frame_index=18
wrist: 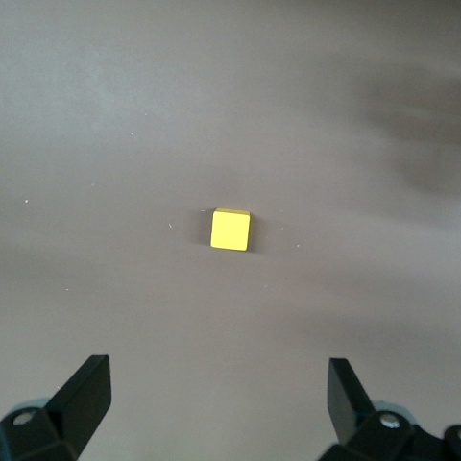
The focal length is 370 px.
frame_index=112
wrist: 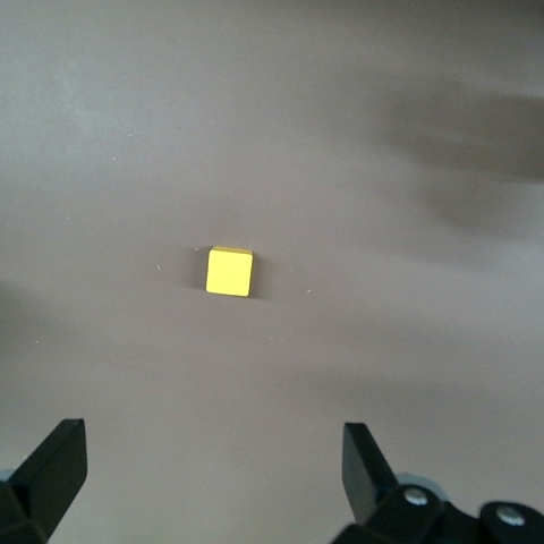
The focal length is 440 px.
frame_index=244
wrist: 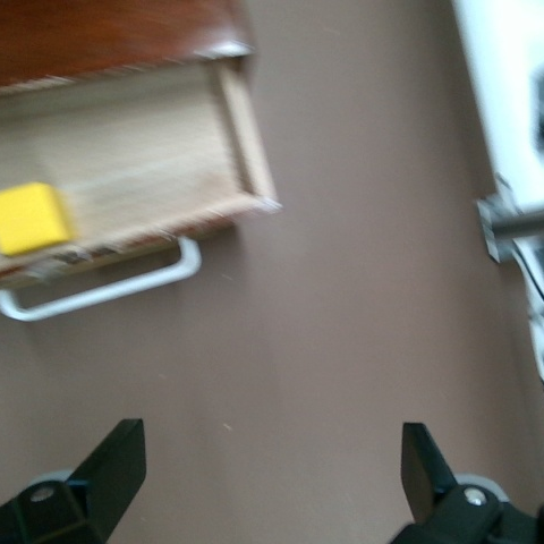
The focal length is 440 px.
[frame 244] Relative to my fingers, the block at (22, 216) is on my left.
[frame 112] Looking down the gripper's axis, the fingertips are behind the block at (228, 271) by 351 mm.
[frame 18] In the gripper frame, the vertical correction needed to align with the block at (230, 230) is 22 mm up.
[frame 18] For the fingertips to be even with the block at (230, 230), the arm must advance 350 mm.
